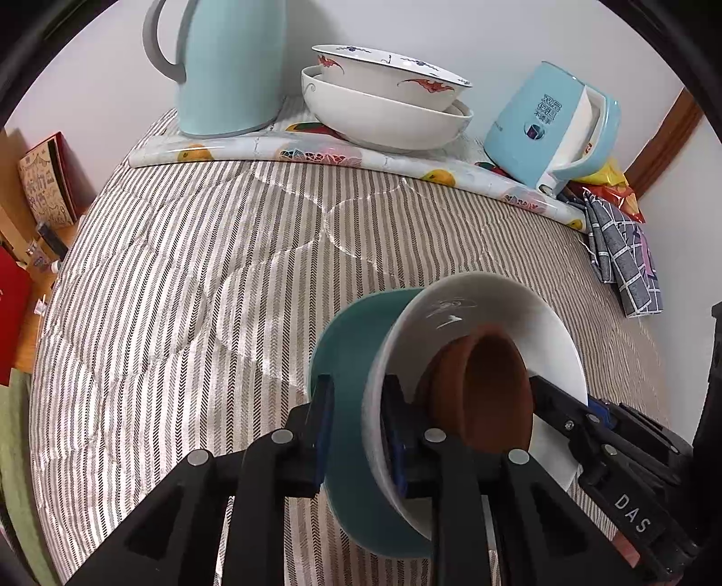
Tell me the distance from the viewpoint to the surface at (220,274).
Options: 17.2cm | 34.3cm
17.2cm
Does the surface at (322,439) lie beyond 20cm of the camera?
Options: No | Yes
No
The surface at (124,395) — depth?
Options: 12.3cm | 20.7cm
12.3cm
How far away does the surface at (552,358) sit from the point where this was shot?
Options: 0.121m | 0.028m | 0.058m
0.121m
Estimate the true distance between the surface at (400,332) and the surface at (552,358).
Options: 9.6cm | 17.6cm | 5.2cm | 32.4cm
9.6cm
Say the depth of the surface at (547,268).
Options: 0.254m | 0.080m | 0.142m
0.254m
